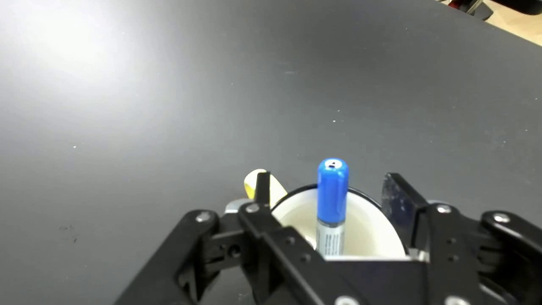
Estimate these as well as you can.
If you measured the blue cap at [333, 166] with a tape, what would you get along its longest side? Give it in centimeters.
3.4 cm
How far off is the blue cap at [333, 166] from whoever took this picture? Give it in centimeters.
15.5 cm
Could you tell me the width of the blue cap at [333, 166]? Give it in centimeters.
1.5 cm
